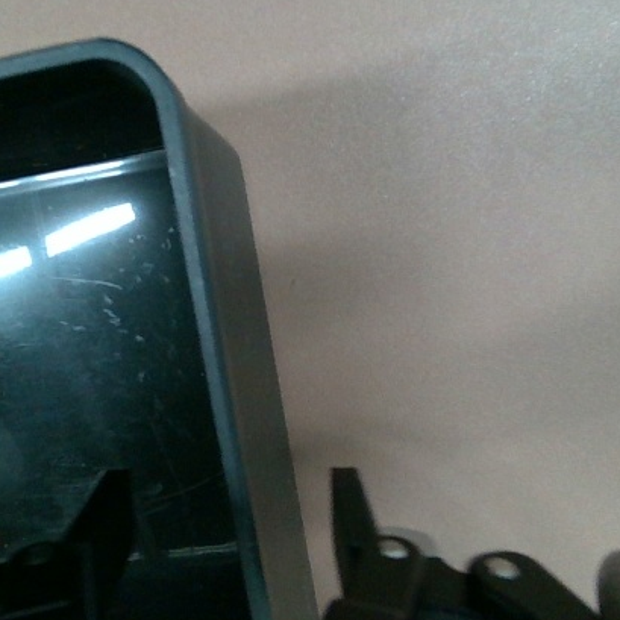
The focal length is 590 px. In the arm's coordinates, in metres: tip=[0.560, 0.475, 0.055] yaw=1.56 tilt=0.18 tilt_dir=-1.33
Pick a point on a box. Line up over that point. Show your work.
Box: pixel (8, 370)
Spot straight below the gripper: (264, 418)
Gap right in the picture ≈ -0.100 m
Gap up in the picture ≈ 0.016 m
Picture right, in the arm's axes = (cos(yaw), sin(yaw)) = (cos(1.56), sin(1.56)) = (0.011, 1.000)
Picture up, in the arm's axes = (-sin(yaw), cos(yaw)) = (-1.000, 0.011)
Move = gap right · picture right + gap up · picture up = -0.100 · (0.011, 1.000) + 0.016 · (-1.000, 0.011) = (-0.017, -0.100) m
New position = tip + move = (0.560, 0.475) + (-0.017, -0.100) = (0.543, 0.375) m
Distance to move = √((-0.017)² + (-0.100)²) = 0.101 m
Lined up already (within 0.02 m)? 0.101 ≥ 0.02, so no
